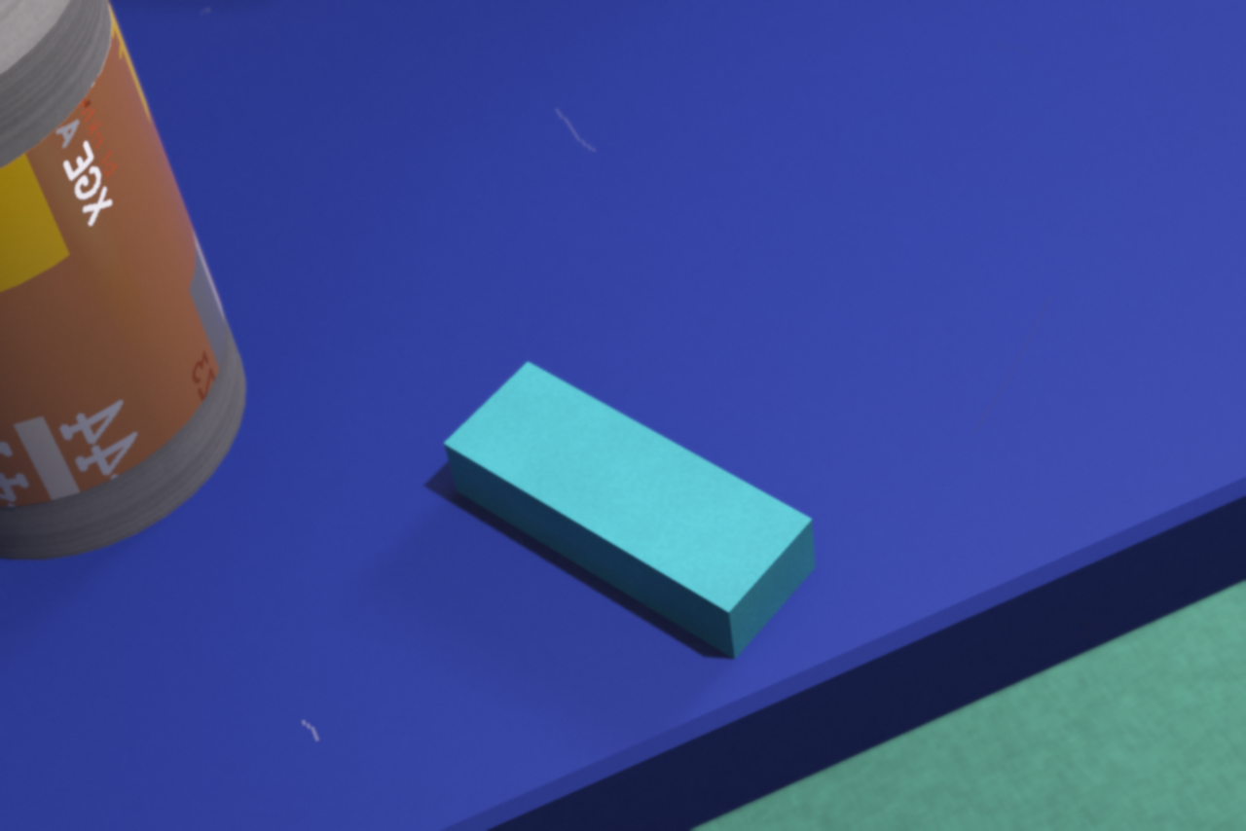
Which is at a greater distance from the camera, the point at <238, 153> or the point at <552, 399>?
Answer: the point at <238, 153>
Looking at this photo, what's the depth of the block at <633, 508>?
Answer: 339 millimeters
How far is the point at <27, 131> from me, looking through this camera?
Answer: 302 millimeters
